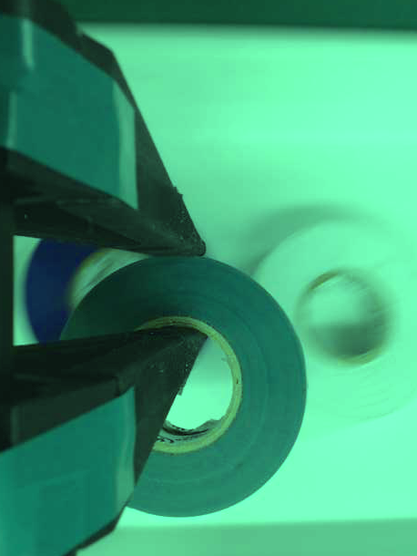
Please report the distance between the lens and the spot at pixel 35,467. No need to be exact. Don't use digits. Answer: Seventy-eight millimetres
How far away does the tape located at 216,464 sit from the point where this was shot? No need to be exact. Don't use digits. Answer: One hundred forty-two millimetres
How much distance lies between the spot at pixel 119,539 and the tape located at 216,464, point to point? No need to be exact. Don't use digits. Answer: Ninety-two millimetres
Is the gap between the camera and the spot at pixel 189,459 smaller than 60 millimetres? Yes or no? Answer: No
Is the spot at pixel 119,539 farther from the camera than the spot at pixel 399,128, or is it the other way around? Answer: The spot at pixel 399,128
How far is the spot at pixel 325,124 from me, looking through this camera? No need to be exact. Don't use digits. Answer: Two hundred forty-six millimetres
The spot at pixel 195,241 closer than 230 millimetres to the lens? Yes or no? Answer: Yes
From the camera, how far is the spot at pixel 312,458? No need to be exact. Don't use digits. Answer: Two hundred twenty-one millimetres
